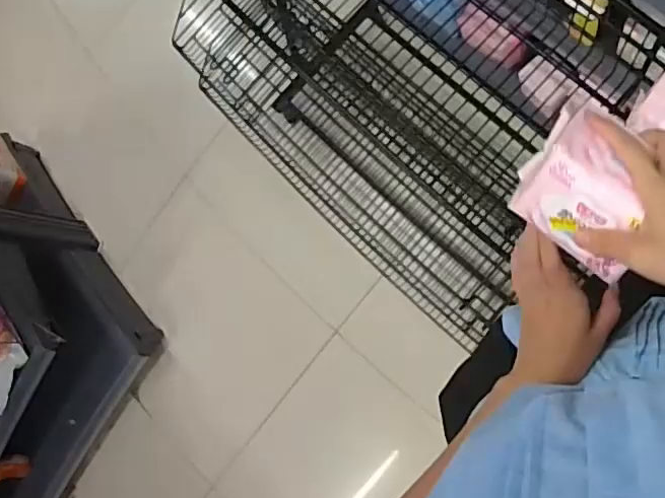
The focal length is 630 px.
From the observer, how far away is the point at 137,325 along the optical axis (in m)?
1.635

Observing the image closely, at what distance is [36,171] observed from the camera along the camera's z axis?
1.834m

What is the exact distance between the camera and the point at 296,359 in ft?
5.026

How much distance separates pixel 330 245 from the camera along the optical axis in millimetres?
1498

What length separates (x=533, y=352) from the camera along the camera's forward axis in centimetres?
50.1

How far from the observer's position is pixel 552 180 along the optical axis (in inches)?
16.04

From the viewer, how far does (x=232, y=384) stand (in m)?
1.609

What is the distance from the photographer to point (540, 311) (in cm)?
49.4
